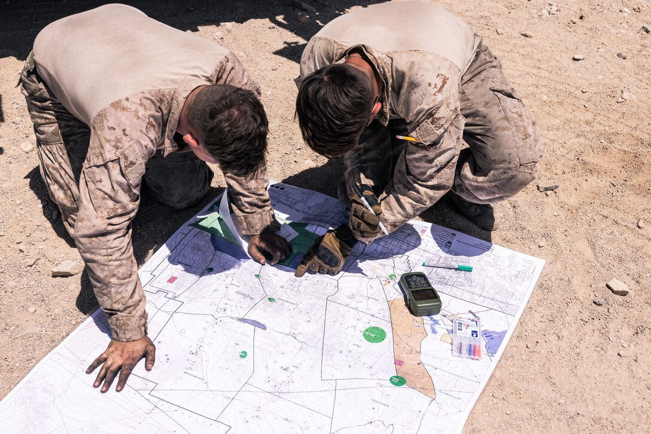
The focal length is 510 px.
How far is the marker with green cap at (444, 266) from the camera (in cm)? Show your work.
Edges: (422, 263), (472, 269)
Actual size ≈ 24.1 cm
Apparent size = √((472 - 422)² + (269 - 263)²) = 50 px
Depth = focal length × actual size / apparent size = 510 × 24.1 / 50 = 245.8 cm
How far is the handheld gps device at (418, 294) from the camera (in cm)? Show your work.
Edges: (413, 271), (428, 316)
Actual size ≈ 20.3 cm
Apparent size = √((428 - 413)² + (316 - 271)²) = 47 px
Depth = focal length × actual size / apparent size = 510 × 20.3 / 47 = 220.3 cm
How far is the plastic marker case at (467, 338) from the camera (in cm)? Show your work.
Edges: (466, 317), (466, 358)
Actual size ≈ 17.0 cm
Apparent size = 358 - 317 = 41 px
Depth = focal length × actual size / apparent size = 510 × 17.0 / 41 = 211.5 cm
